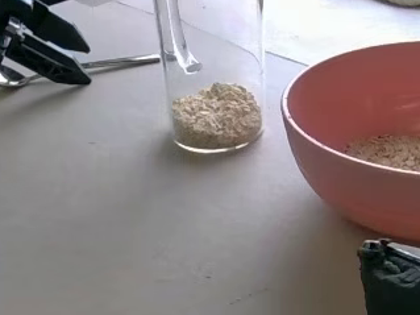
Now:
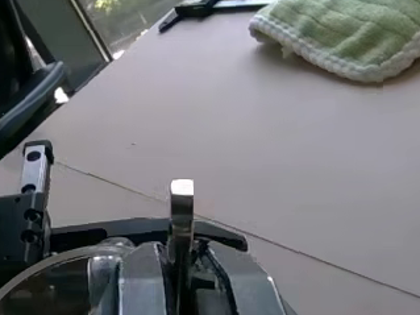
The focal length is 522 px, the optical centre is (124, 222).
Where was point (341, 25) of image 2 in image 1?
out of view
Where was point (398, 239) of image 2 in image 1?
hidden
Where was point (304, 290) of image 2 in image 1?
hidden
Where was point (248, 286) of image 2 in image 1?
on the gripper
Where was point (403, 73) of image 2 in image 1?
out of view
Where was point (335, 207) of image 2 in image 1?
hidden
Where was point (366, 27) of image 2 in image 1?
out of view
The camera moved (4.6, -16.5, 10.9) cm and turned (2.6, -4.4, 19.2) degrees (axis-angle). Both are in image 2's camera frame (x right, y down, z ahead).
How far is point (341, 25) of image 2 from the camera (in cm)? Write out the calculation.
Same point in image 1: out of view, so can't triangulate
Depth ≈ 40.2 cm
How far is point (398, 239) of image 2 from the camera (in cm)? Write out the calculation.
Same point in image 1: hidden, so can't triangulate
Depth ≈ 25.8 cm
